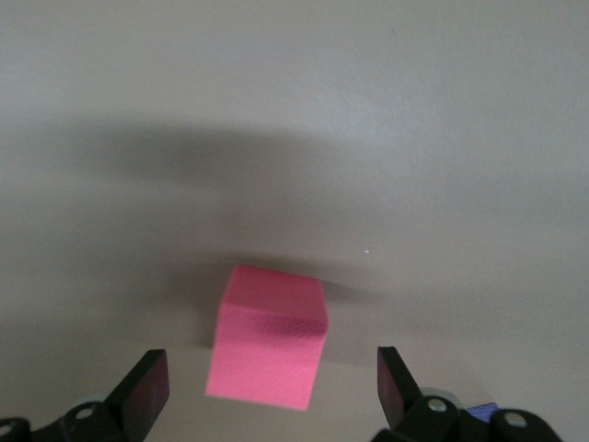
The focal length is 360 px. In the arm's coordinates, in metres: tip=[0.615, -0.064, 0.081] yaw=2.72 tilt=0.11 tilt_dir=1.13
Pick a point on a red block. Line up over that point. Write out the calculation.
Red block: pixel (270, 337)
Spot straight below the gripper: (276, 319)
Gap right in the picture ≈ -0.004 m
Gap up in the picture ≈ -0.010 m
Picture right, in the arm's axes = (cos(yaw), sin(yaw)) = (cos(2.72), sin(2.72)) = (-0.912, 0.409)
Picture up, in the arm's axes = (-sin(yaw), cos(yaw)) = (-0.409, -0.912)
Move = gap right · picture right + gap up · picture up = -0.004 · (-0.912, 0.409) + (-0.010) · (-0.409, -0.912) = (0.008, 0.007) m
Goal = tip + move = (0.615, -0.064) + (0.008, 0.007) = (0.623, -0.057) m
Distance to move = √(0.008² + 0.007²) = 0.011 m
Lined up already (within 0.02 m)? 0.011 < 0.02, so yes
